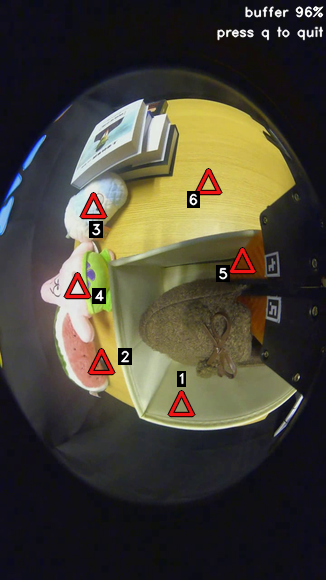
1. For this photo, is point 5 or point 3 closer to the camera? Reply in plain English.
That's point 5.
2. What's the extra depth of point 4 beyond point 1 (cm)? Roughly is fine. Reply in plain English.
Depth difference is 8 centimetres.
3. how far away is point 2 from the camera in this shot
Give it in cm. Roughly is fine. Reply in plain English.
Maybe 37 centimetres.
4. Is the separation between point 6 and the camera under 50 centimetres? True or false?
True
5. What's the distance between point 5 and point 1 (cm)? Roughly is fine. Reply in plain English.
Best guess: 19 centimetres.
